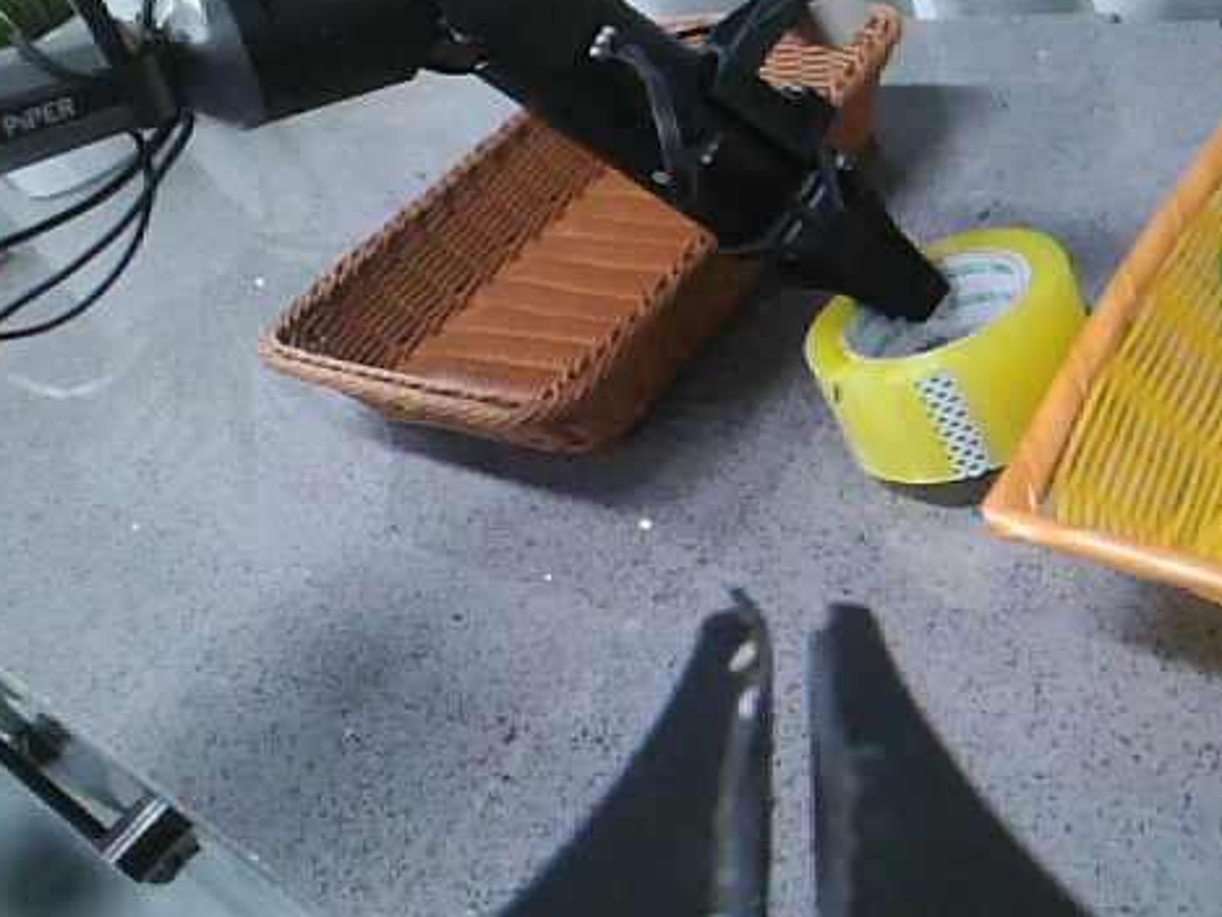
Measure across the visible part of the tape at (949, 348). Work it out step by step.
Real span ≈ 10.6 cm
Edges: (837, 420), (1082, 297)
Span in the image = sqrt((1082 - 837)^2 + (420 - 297)^2) = 274 px
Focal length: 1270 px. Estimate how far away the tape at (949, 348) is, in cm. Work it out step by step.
Distance = focal length * real span / span in the image = 1270 * 10.6 / 274 = 49.1 cm
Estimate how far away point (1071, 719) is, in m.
0.415
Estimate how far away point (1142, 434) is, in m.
0.444
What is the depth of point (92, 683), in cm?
61.2
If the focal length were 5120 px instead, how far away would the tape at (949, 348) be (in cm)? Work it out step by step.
Distance = focal length * real span / span in the image = 5120 * 10.6 / 274 = 198.1 cm
